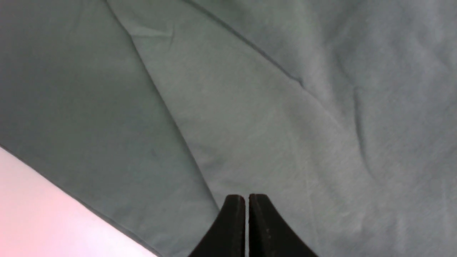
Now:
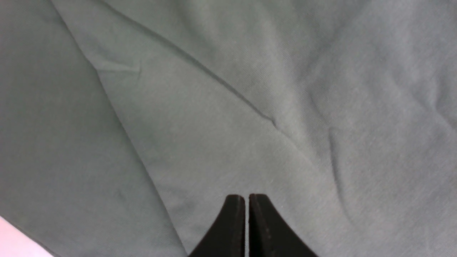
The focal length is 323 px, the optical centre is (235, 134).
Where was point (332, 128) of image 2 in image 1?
[357, 88]
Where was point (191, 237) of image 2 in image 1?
[220, 190]
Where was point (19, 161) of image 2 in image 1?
[57, 122]
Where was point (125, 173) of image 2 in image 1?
[158, 132]
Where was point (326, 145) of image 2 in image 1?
[351, 104]
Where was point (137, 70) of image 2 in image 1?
[169, 34]
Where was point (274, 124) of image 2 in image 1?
[301, 84]
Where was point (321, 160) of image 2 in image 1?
[345, 118]
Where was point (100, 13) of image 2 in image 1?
out of view
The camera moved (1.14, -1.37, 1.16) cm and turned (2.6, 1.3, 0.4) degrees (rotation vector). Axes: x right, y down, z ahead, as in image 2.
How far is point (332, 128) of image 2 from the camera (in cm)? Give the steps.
In image 1: (357, 88)
Lens distortion: small
Without the rotation = (357, 88) rotated by (-2.6, -1.3, -0.4) degrees = (348, 102)
Parallax in y = 102 − 128 = -26 px
Pixels from centre = 102 − 134 = -32 px
Depth = (focal length × move down − pixels from centre × move ahead) ÷ parallax = (323 × (-1.37) − (-32) × 1.16) ÷ (-26) = (-442.51 − (-37.12)) ÷ (-26) = -405.39 ÷ (-26) = 15.6 cm
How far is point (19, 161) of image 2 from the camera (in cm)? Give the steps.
In image 1: (57, 122)
Lens distortion: small
Without the rotation = (57, 122) rotated by (-2.6, -1.3, -0.4) degrees = (47, 138)
Parallax in x = 47 − 19 = 28 px
Pixels from centre = 47 − 235 = -188 px
Depth = (focal length × move right − pixels from centre × move ahead) ÷ parallax = (323 × 1.14 − (-188) × 1.16) ÷ 28 = (368.22 − (-218.08)) ÷ 28 = 586.3 ÷ 28 = 20.9 cm
